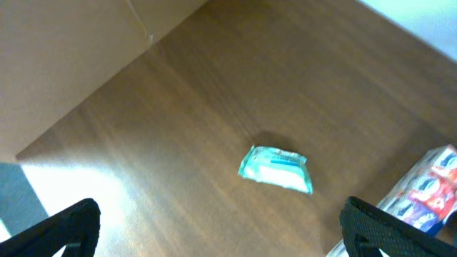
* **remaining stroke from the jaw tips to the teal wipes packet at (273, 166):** 25.1 centimetres
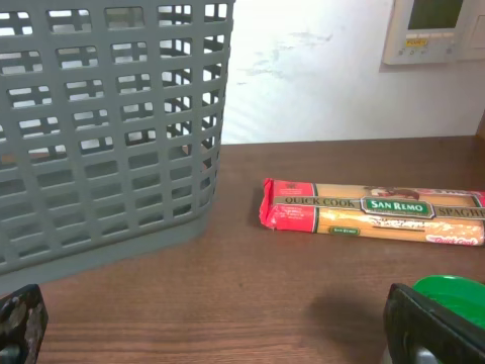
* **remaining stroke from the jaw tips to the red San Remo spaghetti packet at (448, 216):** 24.5 centimetres
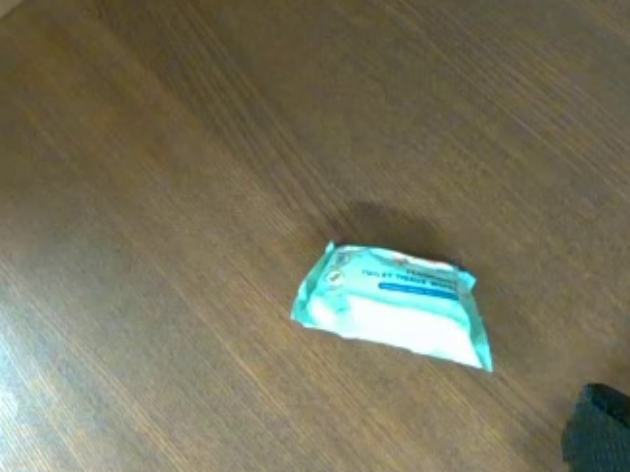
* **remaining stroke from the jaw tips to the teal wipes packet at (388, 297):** 25.4 centimetres
